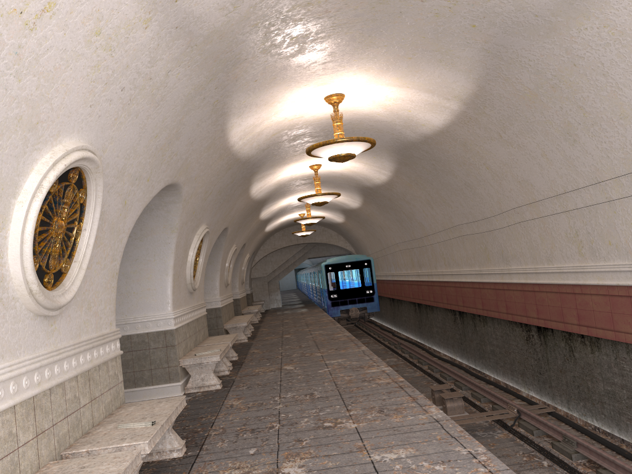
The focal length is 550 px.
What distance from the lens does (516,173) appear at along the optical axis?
7899mm

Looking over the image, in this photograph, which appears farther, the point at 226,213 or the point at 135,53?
the point at 226,213

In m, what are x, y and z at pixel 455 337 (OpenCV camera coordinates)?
(3.42, 2.47, 13.38)

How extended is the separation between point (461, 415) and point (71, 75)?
815cm

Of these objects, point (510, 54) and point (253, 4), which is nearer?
point (253, 4)

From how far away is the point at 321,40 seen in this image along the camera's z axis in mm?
5816

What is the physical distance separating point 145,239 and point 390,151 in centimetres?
508

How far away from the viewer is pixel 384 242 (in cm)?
1922

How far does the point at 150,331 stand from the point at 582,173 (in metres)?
6.19

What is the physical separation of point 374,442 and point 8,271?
3.23 m

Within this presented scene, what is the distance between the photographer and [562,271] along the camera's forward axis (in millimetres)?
7616

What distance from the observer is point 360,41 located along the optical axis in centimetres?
602

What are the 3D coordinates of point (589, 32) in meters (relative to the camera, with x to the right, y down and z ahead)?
(2.39, -1.79, 4.79)

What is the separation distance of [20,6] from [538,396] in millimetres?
9129

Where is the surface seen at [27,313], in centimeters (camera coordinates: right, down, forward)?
(-188, 50, 356)

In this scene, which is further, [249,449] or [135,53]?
[249,449]

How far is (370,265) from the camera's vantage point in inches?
877

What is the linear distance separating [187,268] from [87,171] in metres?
5.37

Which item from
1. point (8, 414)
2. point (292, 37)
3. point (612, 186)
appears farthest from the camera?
point (612, 186)

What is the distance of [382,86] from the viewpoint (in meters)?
7.45

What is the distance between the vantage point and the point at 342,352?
10300 mm

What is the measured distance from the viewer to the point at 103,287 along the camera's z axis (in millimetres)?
5046

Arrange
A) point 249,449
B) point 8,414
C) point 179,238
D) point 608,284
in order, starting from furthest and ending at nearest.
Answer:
point 179,238 > point 608,284 > point 249,449 > point 8,414
